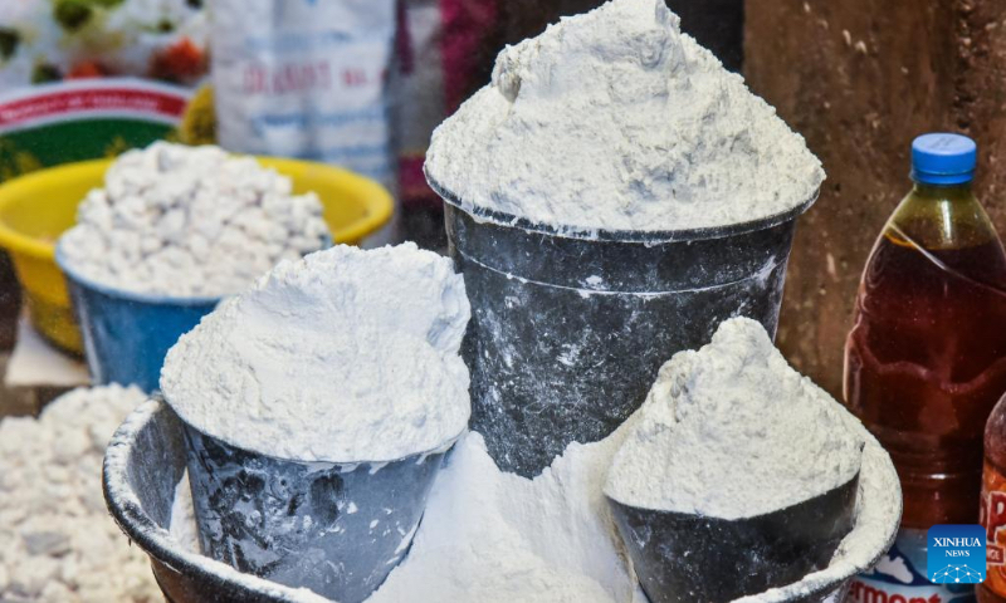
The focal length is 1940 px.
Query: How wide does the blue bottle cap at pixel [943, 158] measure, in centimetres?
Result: About 2.9 cm.
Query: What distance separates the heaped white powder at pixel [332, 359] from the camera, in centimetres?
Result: 78.4 cm from the camera.
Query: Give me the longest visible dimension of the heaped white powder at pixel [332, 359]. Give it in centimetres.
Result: Best guess, 12.4 cm.
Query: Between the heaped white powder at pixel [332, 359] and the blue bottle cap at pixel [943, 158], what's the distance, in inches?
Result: ~11.5 in
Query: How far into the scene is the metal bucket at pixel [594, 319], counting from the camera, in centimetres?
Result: Estimated at 79.8 cm.
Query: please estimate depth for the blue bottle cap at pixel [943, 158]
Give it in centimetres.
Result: About 86.8 cm from the camera.
